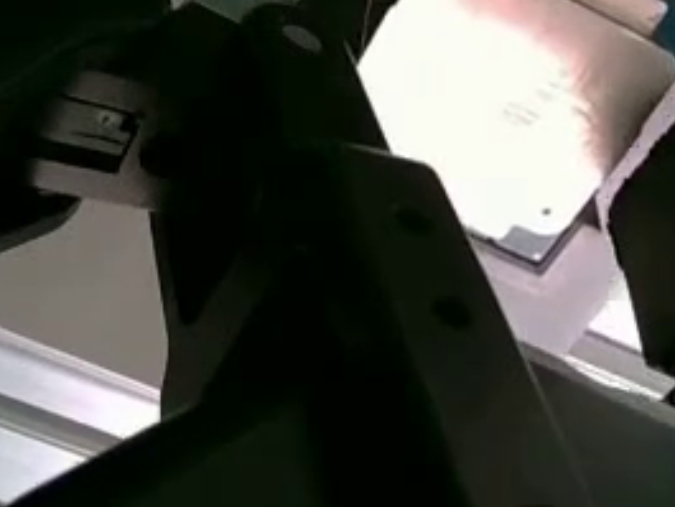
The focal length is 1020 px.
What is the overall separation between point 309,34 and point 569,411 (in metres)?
0.051

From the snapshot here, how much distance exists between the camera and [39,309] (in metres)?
0.208

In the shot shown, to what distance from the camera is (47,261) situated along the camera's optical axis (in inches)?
7.86

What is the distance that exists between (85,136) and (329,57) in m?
0.027

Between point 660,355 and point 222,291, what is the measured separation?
59mm

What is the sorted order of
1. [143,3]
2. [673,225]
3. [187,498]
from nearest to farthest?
[187,498] < [143,3] < [673,225]

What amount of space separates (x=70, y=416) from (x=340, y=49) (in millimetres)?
151

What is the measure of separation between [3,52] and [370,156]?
0.111ft

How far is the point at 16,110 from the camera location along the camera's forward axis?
0.097 m

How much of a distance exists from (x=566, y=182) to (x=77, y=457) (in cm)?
14.1

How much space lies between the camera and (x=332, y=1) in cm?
12.1

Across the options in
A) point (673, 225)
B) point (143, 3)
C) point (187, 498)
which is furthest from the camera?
point (673, 225)

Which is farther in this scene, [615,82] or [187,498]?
[615,82]

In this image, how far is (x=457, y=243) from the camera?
8.8 centimetres

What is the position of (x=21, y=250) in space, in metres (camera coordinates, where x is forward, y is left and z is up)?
(0.199, 0.059, 0.001)

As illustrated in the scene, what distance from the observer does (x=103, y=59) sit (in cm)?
10.3

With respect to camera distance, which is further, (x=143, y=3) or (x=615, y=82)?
(x=615, y=82)

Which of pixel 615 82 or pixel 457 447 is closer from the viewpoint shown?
pixel 457 447

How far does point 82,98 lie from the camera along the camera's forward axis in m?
0.105

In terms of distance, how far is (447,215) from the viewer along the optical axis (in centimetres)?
9.0

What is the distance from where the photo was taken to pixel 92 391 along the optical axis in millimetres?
233

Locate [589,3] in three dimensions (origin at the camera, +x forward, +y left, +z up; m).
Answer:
(0.141, -0.037, 0.036)

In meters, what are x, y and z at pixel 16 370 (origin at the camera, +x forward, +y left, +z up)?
(0.231, 0.069, -0.025)
